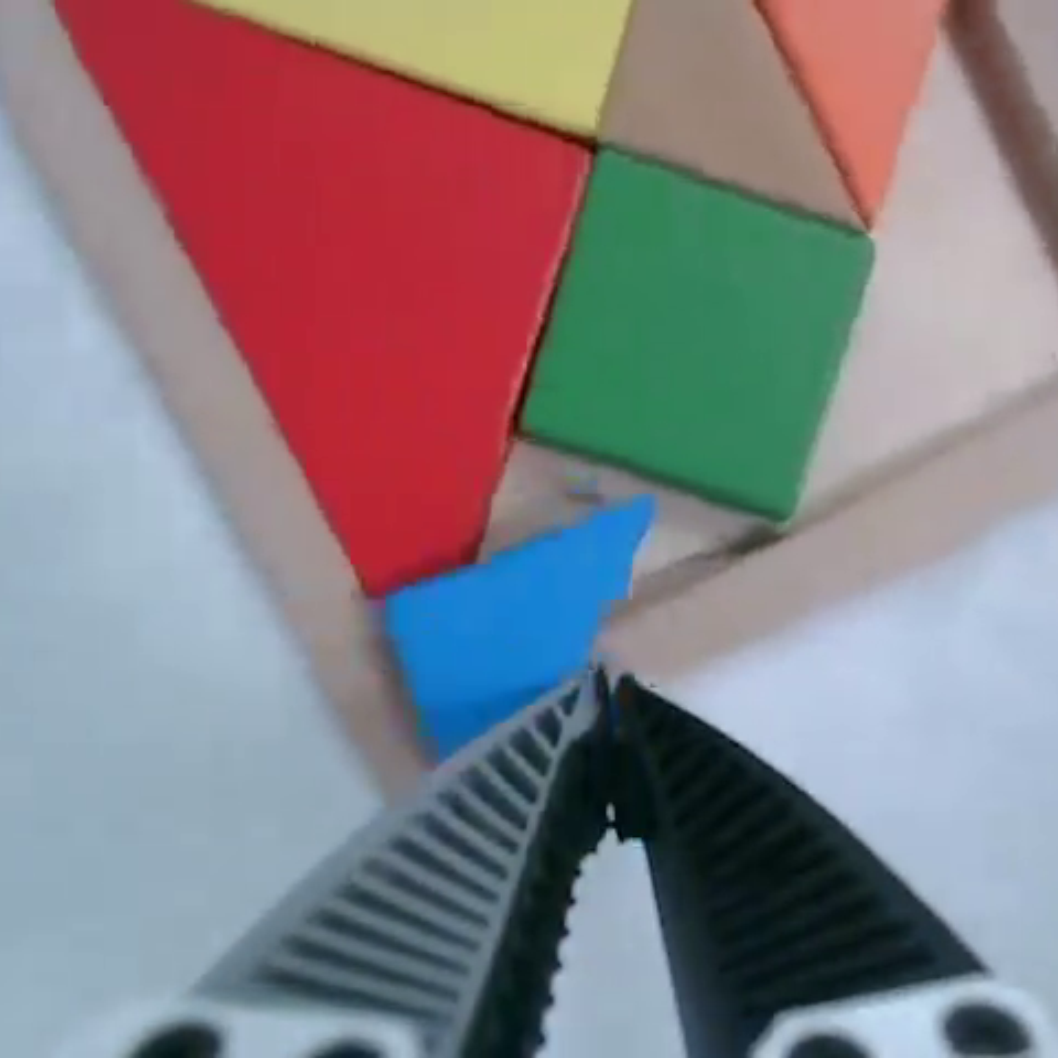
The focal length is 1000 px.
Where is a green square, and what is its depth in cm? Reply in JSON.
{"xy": [695, 331], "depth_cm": 11.7}
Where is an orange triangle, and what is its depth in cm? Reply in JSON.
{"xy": [856, 67], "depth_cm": 11.5}
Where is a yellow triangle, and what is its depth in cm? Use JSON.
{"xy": [459, 45], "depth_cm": 11.2}
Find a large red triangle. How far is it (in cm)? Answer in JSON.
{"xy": [340, 265], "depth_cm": 11.5}
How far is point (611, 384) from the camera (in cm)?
11.7
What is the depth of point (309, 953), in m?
0.087
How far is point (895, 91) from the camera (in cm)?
11.6
